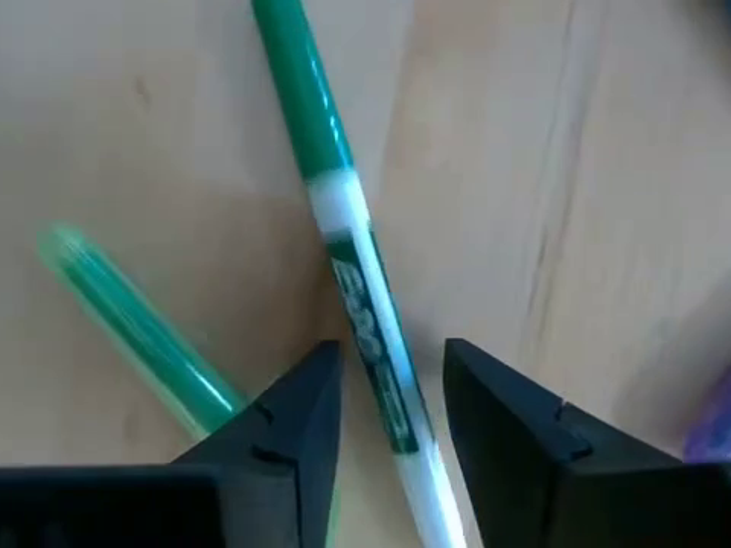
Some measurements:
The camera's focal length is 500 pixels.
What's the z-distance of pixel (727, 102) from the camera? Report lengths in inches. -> Roughly 4.6in from the viewpoint.
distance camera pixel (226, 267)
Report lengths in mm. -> I'd estimate 110mm.
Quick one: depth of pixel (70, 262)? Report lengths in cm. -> It's about 10.7cm away.
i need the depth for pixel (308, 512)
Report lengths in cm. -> It's 6.9cm away.
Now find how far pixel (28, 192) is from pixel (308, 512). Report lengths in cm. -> roughly 9.3cm
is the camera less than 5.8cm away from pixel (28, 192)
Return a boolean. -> false
